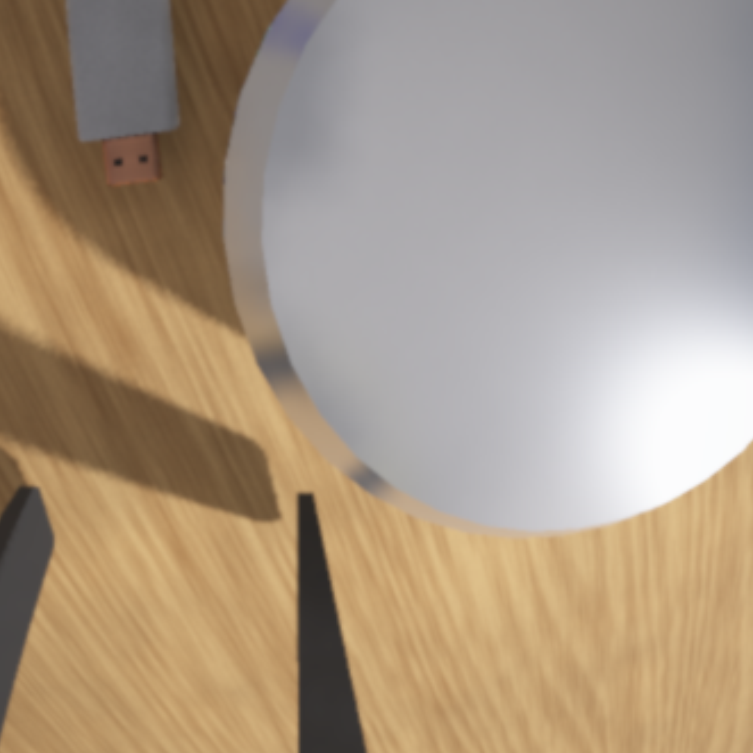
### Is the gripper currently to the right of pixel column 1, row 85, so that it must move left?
yes

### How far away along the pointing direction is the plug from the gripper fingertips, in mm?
11 mm forward.

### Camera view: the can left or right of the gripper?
I'm going with right.

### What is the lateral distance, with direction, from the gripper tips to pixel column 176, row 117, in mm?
Estimate: 6 mm to the right.

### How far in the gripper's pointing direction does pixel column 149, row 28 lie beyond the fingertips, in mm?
11 mm along the approach axis.

